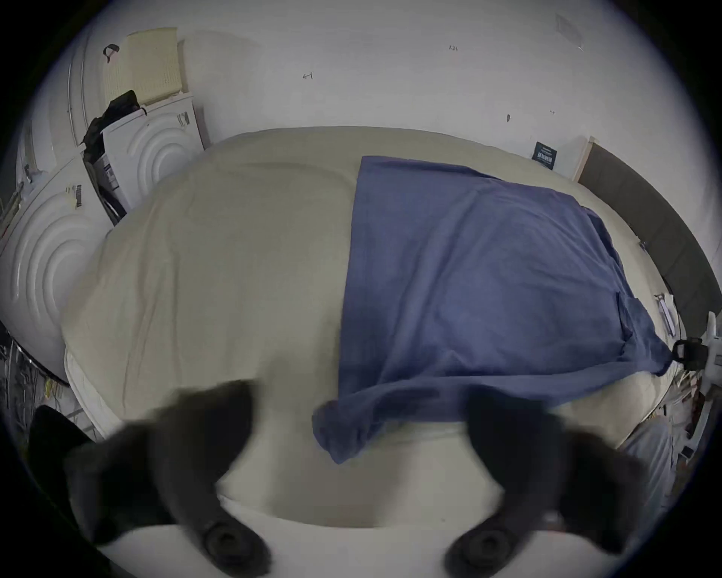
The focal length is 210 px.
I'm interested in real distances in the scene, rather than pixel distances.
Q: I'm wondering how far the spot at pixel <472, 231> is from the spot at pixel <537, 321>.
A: 14.2 centimeters.
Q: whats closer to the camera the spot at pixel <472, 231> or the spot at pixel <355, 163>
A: The spot at pixel <472, 231>.
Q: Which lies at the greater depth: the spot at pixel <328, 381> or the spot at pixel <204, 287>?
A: The spot at pixel <204, 287>.
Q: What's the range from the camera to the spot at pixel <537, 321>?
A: 18.1 centimeters.
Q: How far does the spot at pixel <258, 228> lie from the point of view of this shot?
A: 25.8 centimeters.
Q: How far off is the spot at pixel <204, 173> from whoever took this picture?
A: 43.2 centimeters.
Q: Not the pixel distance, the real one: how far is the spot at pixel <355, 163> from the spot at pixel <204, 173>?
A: 43.4 centimeters.
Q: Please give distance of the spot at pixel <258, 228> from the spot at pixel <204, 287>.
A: 10.6 centimeters.
